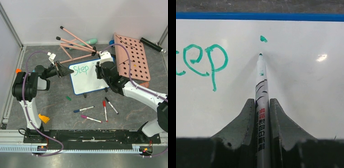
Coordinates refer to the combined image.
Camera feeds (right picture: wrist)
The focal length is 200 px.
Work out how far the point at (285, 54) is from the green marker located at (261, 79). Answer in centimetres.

~4.7 cm

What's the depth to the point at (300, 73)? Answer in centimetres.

Somewhere near 19.7 cm.

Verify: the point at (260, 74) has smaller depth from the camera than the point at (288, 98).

yes

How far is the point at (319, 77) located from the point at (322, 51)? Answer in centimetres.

Looks like 2.8 cm.

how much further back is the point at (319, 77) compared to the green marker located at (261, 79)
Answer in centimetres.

By about 3.9 cm.

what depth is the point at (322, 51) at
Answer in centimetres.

Around 18.2 cm.

